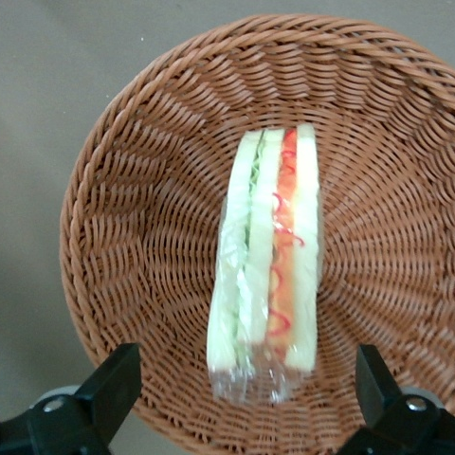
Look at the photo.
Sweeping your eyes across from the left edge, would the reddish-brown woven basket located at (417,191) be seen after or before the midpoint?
After
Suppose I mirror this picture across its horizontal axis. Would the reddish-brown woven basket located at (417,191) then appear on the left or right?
Right
